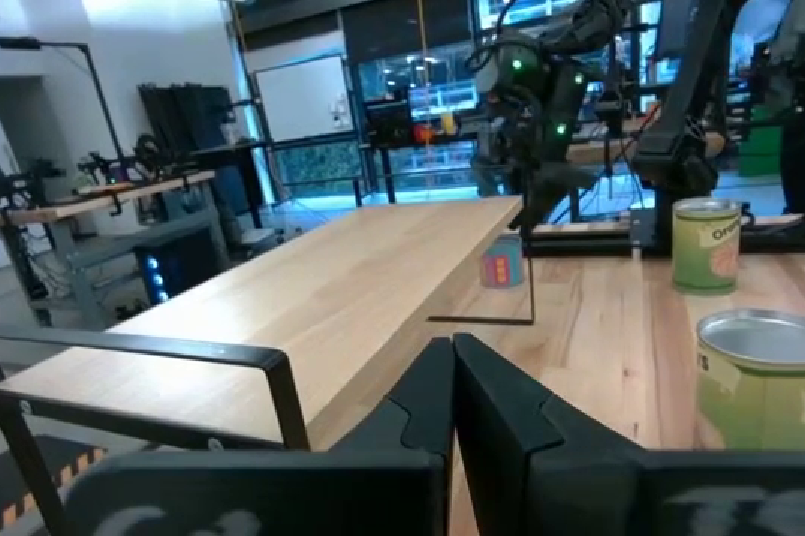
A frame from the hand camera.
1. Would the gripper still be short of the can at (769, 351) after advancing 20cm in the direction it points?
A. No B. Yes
A. No
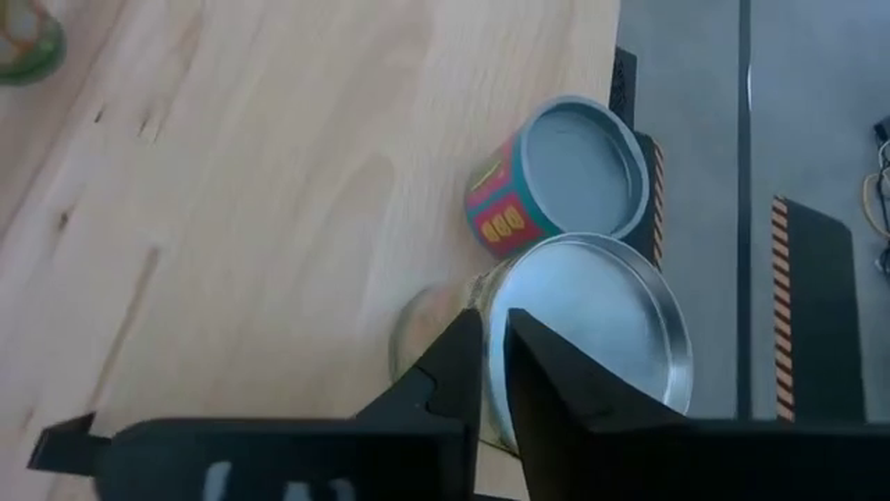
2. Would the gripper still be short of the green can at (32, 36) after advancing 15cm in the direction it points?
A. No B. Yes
B. Yes
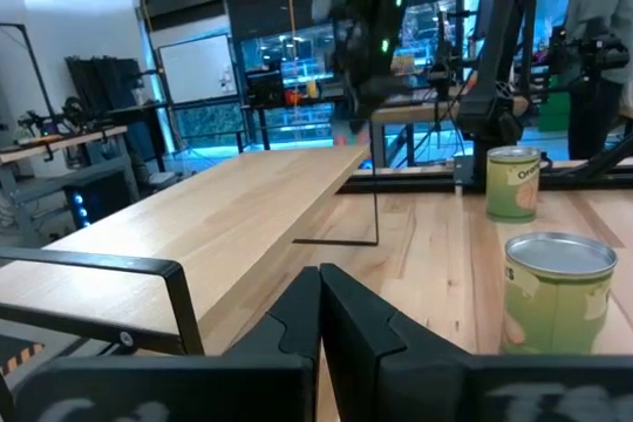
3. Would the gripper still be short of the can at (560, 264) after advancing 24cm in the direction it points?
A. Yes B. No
B. No
